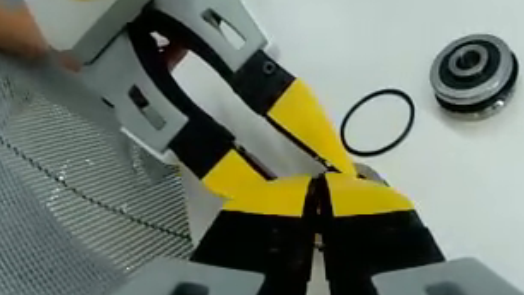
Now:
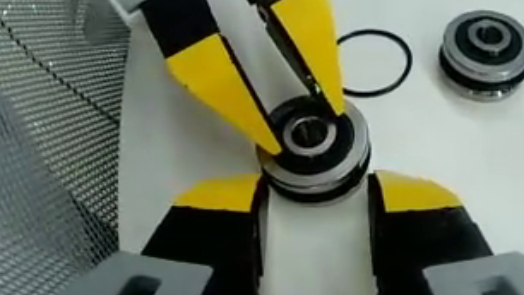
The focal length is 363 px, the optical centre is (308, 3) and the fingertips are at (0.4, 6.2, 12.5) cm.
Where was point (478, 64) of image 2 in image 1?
[466, 90]
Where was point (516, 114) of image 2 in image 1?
[514, 120]
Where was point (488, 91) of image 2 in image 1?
[486, 108]
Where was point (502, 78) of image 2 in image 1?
[492, 92]
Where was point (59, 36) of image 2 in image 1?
[119, 183]
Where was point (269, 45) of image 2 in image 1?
[286, 140]
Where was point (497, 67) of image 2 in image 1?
[484, 85]
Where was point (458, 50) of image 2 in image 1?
[444, 86]
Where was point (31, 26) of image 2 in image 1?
[91, 178]
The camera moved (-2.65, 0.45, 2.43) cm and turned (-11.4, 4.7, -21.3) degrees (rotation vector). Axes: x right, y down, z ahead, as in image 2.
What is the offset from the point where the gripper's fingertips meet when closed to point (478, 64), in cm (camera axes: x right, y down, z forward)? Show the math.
In image 1: (466, 90)
Lens distortion: too large to triangulate
Depth by eye ≈ 13.7 cm
Right of the camera ≈ 7.0 cm
Down from the camera ≈ 2.5 cm
From the fingertips = (right, down, depth) - fingertips = (7.0, 2.5, 13.7) - (0.4, 6.2, 12.5) = (6.6, -3.7, 1.2) cm
Between the fingers? no
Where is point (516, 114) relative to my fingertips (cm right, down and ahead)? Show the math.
In image 1: (514, 120)
Lens distortion: too large to triangulate
Depth by eye ≈ 13.2 cm
Right of the camera ≈ 8.9 cm
Down from the camera ≈ 4.7 cm
From the fingertips = (right, down, depth) - fingertips = (8.9, 4.7, 13.2) - (0.4, 6.2, 12.5) = (8.5, -1.5, 0.7) cm
Between the fingers? no
